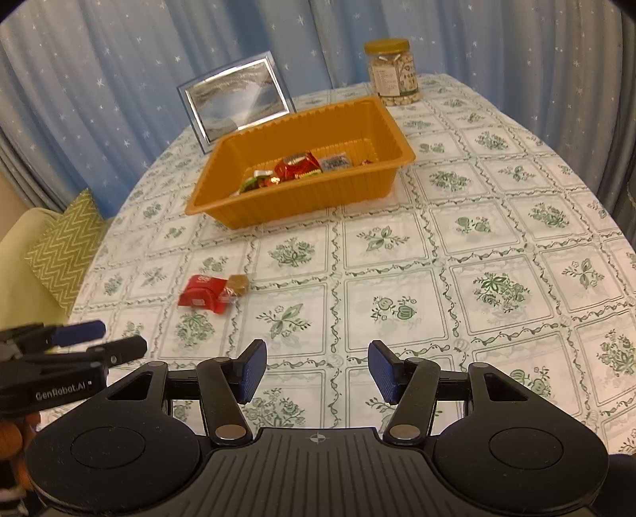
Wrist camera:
How far back from the lens is the surface at <522, 351>? No need to be exact. Don't use digits.
nineteen centimetres
Depth comparison between the surface at <542, 142> and the surface at <381, 331>: which is farther?
the surface at <542, 142>
Q: distance between the surface at <522, 351> and the surface at <220, 241>? No need to be exact. Don't use digits.
thirty-five centimetres
What's the z-distance of the surface at <177, 220> from the camera? No need to be exact. Don't use digits.
forty-four centimetres
Is the camera more than 60 centimetres away from the surface at <220, 241>? Write 1 for yes and 0 for no.
0
How much distance separates the camera from the surface at <308, 373>? No need to be exact. Don't use digits.
twenty-three centimetres
Q: distance between the surface at <542, 142> and the surface at <308, 373>? No need to be exact. Don't use digits.
forty-eight centimetres
